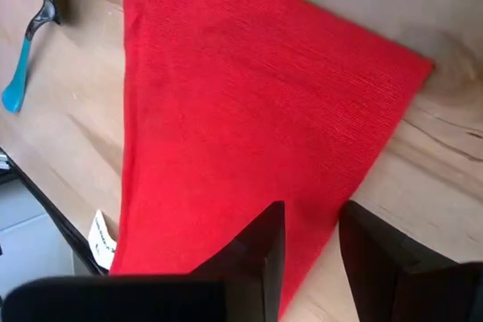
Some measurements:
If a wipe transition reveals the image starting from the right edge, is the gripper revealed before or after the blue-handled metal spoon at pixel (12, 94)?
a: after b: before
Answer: b
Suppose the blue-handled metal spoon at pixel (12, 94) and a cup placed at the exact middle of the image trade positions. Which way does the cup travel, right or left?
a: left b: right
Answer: a
